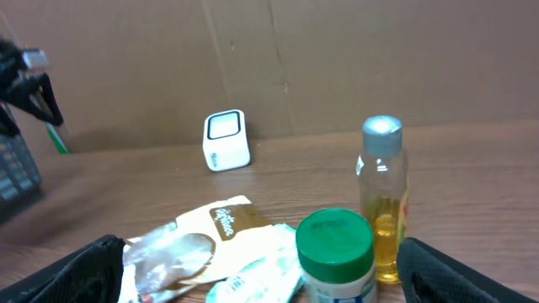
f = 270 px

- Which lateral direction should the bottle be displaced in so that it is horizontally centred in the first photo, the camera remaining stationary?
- left
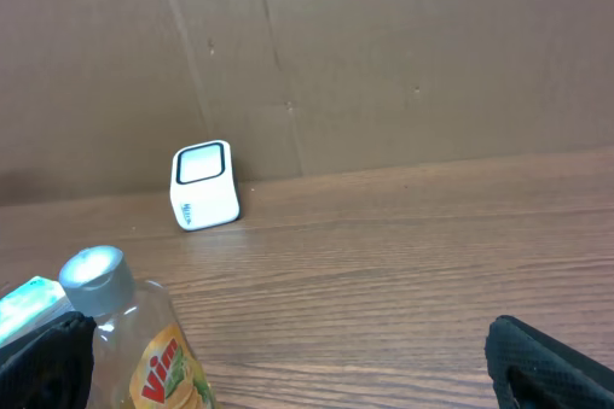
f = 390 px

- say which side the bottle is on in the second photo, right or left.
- left
